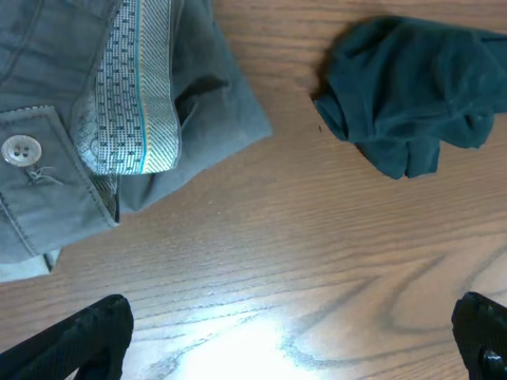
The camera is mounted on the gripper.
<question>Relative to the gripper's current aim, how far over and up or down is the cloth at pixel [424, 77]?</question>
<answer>right by 10.9 centimeters, then up by 3.2 centimeters</answer>
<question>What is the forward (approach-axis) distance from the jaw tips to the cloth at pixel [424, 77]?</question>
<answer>22.6 centimeters</answer>
